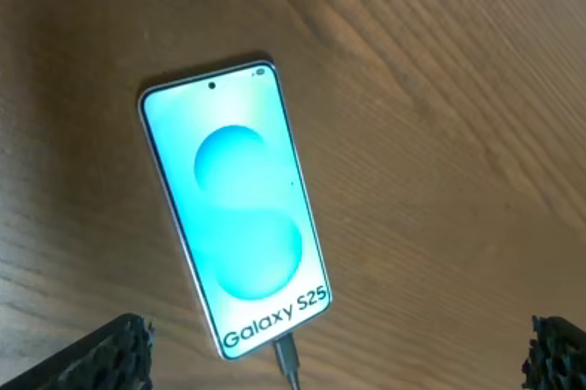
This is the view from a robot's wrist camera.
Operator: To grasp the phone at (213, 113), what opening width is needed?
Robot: 2.7 in
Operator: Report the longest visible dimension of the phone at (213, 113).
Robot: 5.7 in
